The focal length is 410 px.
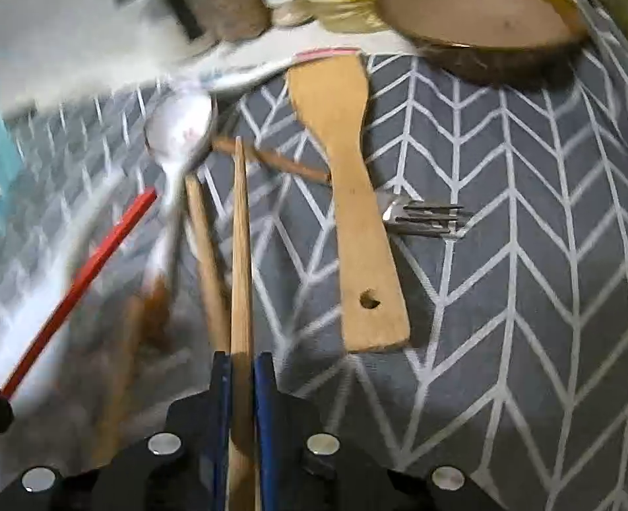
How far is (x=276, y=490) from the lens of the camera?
6.9cm

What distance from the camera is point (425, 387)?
132mm

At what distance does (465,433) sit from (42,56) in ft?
2.07

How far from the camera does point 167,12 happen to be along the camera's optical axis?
280 mm

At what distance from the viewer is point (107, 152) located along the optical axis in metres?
0.26

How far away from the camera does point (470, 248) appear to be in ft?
0.51

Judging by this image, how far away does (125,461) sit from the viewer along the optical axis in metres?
0.07

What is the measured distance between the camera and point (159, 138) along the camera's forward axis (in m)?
0.24

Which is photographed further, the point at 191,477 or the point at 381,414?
the point at 381,414

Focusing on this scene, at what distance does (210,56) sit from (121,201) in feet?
0.56

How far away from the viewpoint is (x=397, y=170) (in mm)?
188

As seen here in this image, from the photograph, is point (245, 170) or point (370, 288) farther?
point (245, 170)

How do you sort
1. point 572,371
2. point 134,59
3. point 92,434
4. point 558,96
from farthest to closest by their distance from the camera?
point 134,59, point 558,96, point 92,434, point 572,371

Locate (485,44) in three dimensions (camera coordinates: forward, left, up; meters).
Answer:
(0.220, -0.117, 0.134)

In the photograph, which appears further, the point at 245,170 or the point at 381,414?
the point at 245,170

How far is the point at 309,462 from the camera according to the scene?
7.6cm

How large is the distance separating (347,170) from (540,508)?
0.16m

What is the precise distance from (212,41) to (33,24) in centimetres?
31.0

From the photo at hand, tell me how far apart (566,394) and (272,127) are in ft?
0.66

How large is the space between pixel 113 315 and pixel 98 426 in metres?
0.06

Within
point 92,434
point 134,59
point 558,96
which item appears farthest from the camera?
point 134,59

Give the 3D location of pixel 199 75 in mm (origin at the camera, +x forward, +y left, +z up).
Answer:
(290, 86, 144)

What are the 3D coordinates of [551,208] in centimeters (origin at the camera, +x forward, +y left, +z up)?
(15.7, -10.7, 2.1)
